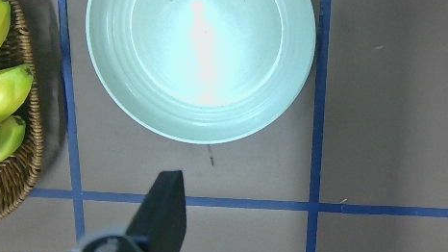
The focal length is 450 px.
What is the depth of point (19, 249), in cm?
47.1
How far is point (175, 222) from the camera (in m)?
0.132
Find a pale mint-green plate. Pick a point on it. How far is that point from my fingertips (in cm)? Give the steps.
Where the fingertips would meet: pixel (318, 180), depth ≈ 15.9 cm
Pale mint-green plate: pixel (200, 20), depth ≈ 40.1 cm
Forward = object depth - fingertip depth = 40.1 - 15.9 = 24.2 cm
Right of the fingertips ≈ -8.8 cm
Down from the fingertips ≈ -8.4 cm
Total distance = √(forward² + right² + down²) = √(24.2² + (-8.8)² + (-8.4)²) = 27.1 cm
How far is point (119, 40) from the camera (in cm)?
40.1
